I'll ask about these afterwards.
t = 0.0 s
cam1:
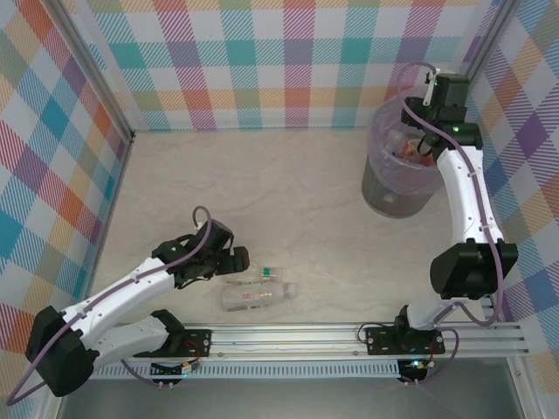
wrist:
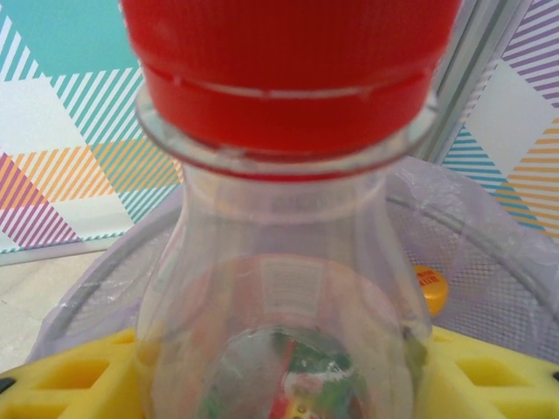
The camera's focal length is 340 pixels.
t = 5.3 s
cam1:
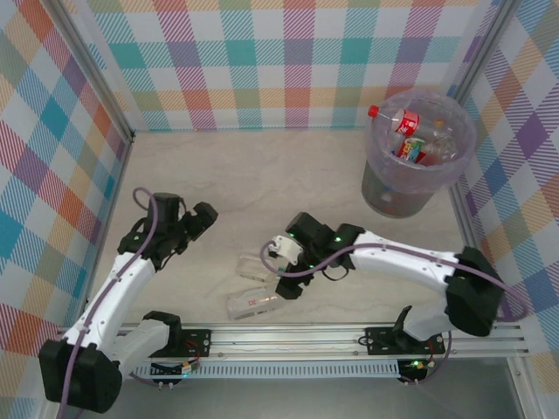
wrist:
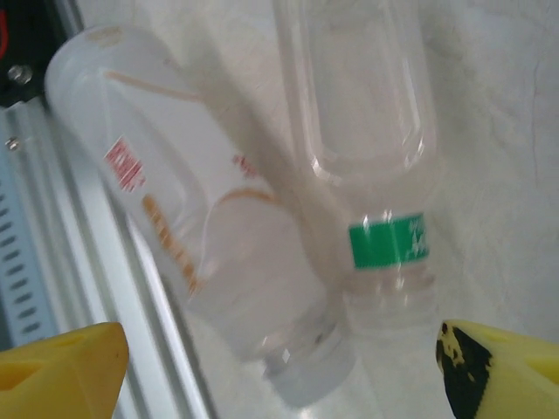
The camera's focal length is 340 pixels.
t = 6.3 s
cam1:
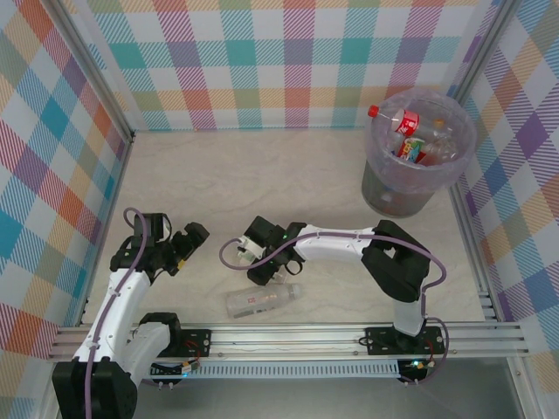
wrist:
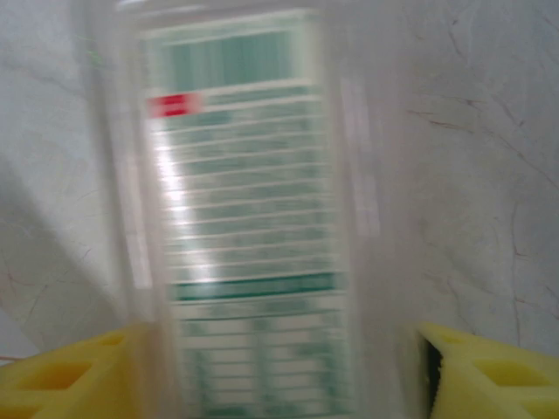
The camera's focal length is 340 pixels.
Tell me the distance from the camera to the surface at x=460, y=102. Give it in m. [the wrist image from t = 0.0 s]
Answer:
0.400
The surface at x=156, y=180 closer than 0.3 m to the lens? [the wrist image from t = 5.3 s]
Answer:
yes
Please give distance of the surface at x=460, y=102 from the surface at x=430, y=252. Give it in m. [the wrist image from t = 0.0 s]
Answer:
0.275
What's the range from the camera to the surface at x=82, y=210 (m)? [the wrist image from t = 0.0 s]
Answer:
0.479
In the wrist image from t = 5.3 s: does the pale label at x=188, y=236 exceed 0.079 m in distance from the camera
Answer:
yes
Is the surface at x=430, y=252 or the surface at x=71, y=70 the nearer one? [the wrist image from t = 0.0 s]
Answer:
surface at x=430, y=252
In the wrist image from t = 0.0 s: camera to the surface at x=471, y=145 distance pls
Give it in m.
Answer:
0.410
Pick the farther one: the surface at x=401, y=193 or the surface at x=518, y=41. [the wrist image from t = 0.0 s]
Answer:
surface at x=518, y=41
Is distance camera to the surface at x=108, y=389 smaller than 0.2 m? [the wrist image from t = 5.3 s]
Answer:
yes
